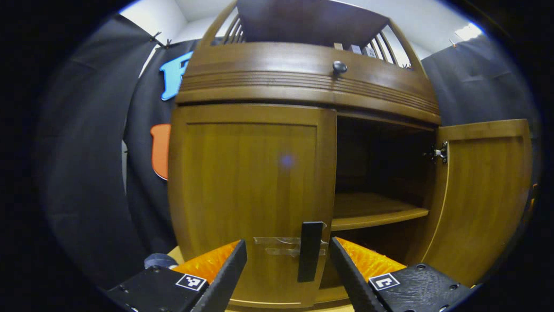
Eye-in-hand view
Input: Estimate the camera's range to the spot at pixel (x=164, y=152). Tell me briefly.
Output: In this image, the depth of the spot at pixel (x=164, y=152) is roughly 65.5 centimetres.
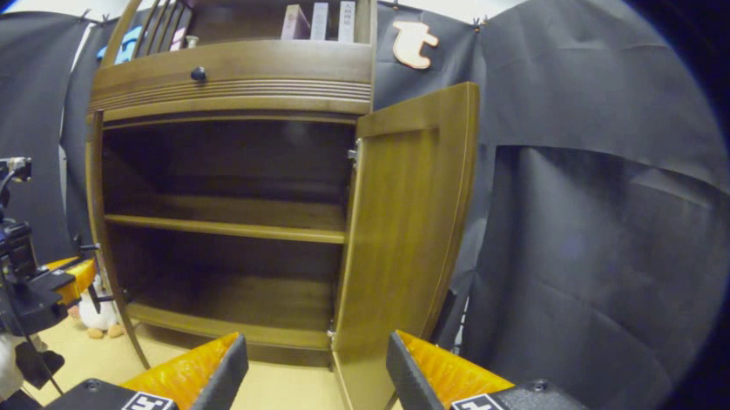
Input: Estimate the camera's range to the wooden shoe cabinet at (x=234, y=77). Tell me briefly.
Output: In this image, the depth of the wooden shoe cabinet at (x=234, y=77) is roughly 37.4 centimetres.
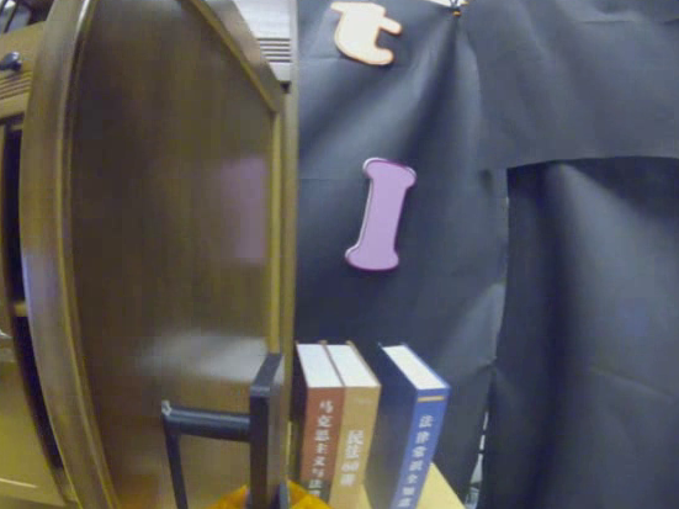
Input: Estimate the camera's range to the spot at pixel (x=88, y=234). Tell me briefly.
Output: In this image, the depth of the spot at pixel (x=88, y=234) is roughly 8.4 centimetres.
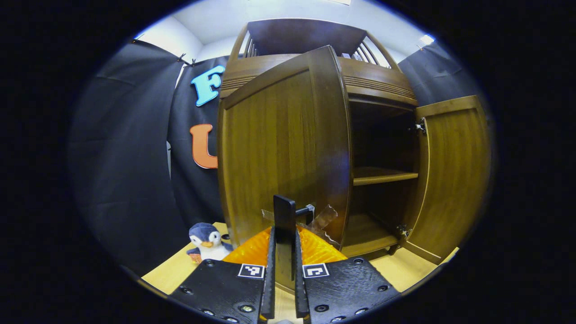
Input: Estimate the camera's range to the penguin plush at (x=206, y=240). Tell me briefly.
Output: In this image, the depth of the penguin plush at (x=206, y=240) is roughly 29.6 centimetres.
